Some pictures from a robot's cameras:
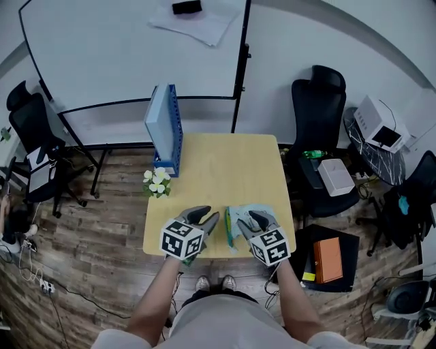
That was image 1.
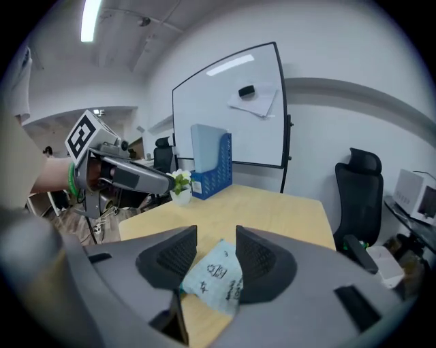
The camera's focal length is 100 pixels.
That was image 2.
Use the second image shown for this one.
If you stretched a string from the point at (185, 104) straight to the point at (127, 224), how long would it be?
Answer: 1138mm.
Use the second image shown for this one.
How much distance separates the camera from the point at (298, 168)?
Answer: 739mm.
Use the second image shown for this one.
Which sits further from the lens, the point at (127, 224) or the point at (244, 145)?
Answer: The point at (244, 145).
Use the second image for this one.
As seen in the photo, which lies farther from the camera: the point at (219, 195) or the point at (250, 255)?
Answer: The point at (219, 195).
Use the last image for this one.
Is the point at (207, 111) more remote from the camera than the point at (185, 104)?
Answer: Nope.
